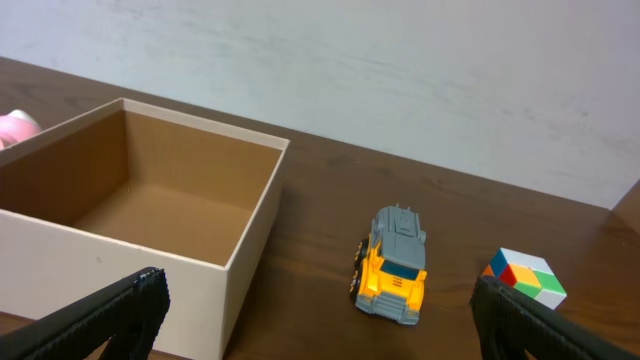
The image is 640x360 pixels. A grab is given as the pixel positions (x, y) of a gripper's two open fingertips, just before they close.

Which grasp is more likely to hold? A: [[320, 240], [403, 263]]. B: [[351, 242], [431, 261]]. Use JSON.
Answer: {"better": "B", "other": "finger_hits_object"}

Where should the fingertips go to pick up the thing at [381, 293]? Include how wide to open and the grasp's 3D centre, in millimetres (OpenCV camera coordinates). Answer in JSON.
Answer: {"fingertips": [[356, 250], [426, 267]], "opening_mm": 70, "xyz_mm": [71, 76, 309]}

